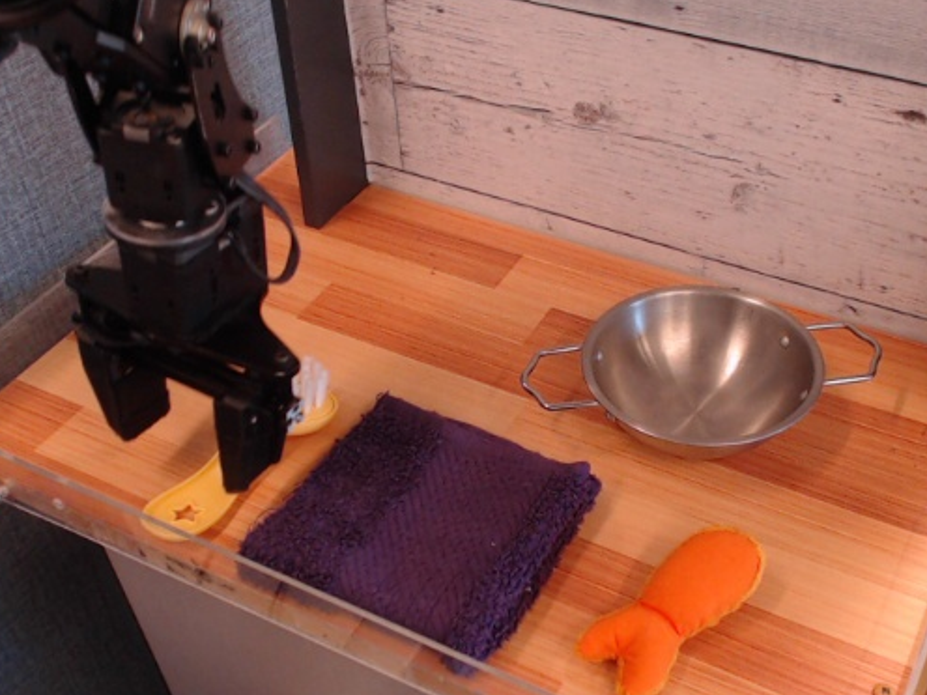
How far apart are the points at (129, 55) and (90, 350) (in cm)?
14.9
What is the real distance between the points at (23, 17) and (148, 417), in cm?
22.1
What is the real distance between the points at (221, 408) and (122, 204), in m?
0.08
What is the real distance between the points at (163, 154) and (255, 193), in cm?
5.0
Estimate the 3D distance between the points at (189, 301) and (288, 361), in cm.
3.9
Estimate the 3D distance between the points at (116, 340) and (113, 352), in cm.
0.5
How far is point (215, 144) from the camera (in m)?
0.36
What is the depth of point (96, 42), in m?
0.30
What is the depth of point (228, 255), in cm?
40.3
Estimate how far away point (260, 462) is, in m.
0.44
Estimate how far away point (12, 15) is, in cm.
26.5
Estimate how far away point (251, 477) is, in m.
0.43
